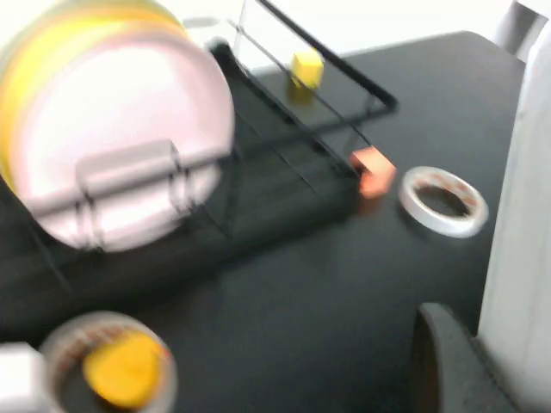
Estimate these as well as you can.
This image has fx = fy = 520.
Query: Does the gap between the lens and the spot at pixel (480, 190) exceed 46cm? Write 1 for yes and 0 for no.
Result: 1
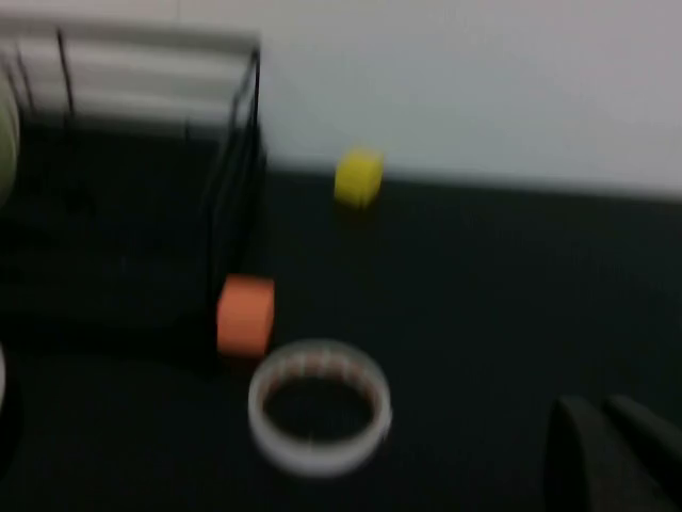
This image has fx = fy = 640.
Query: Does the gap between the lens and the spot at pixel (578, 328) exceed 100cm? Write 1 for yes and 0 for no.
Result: 0
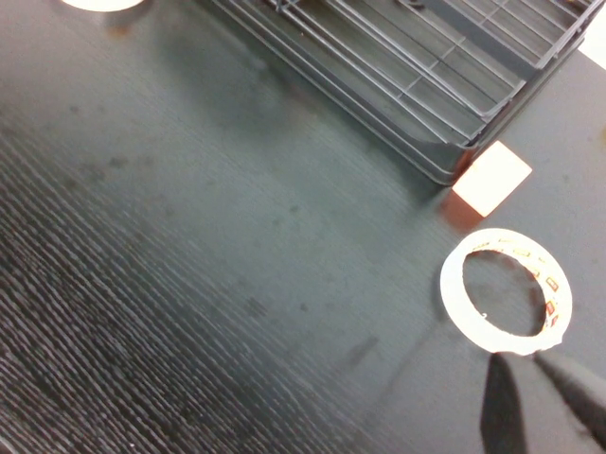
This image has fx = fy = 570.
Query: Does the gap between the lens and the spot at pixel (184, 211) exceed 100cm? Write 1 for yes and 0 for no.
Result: 0
